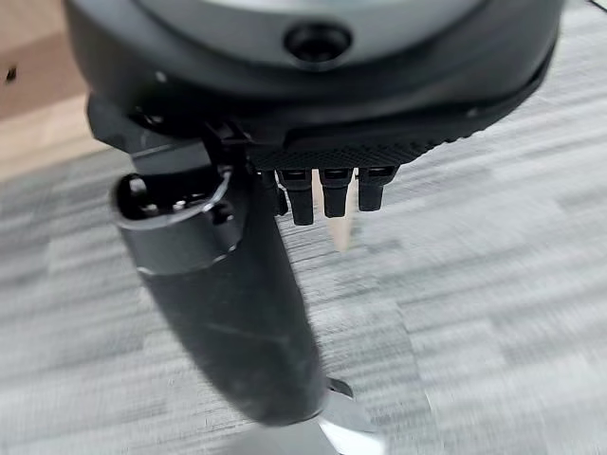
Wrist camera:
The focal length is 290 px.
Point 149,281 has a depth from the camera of 7.2 cm.
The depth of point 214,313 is 7.7 cm.
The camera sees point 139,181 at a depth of 7.0 cm.
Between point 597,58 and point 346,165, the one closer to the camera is point 346,165.
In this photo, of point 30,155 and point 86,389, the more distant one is point 30,155.
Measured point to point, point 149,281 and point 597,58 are 94.2 cm apart.
